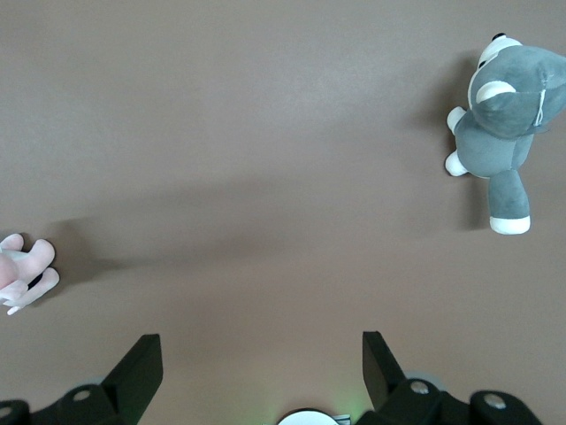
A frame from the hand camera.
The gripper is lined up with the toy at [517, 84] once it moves 11.5 inches right and 7.3 inches up.
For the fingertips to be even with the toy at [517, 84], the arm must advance 10.4 inches.
